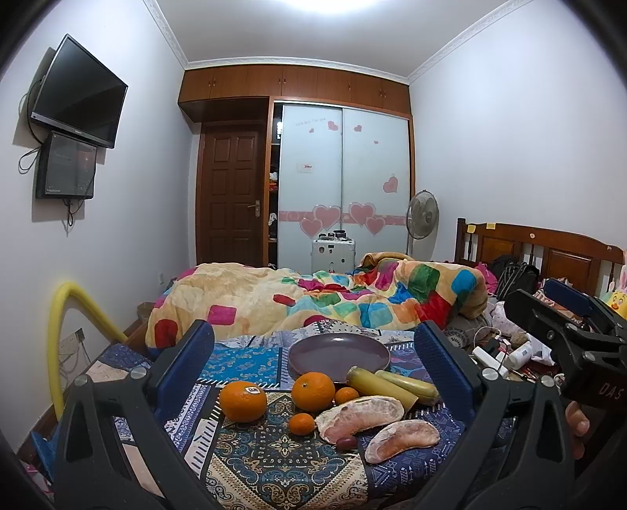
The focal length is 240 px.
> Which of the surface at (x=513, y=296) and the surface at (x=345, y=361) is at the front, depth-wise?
It looks like the surface at (x=513, y=296) is nearer.
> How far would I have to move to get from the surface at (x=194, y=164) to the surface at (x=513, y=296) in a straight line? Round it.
Around 3.2 metres.
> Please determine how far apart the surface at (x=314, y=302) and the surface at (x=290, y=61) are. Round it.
My estimate is 2.5 metres.
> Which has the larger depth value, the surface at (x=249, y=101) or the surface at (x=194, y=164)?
The surface at (x=194, y=164) is deeper.
